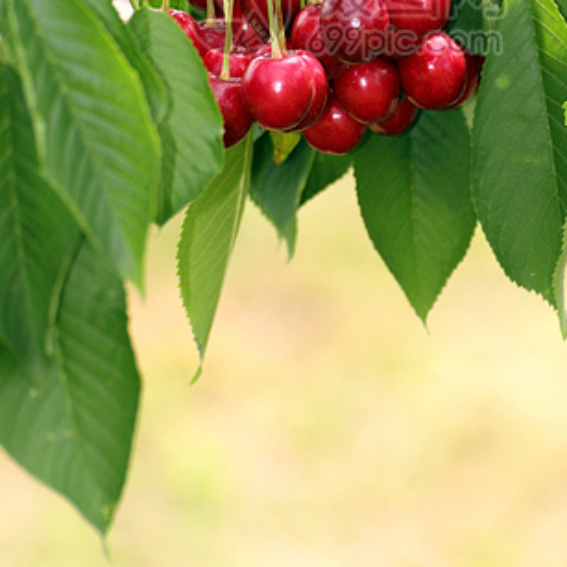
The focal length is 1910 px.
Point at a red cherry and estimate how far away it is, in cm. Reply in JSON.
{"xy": [283, 89], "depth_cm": 51.5}
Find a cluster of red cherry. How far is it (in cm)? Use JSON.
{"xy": [329, 36], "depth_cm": 53.7}
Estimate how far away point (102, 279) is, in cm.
43.9
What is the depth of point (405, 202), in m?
0.60
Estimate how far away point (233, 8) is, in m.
0.57
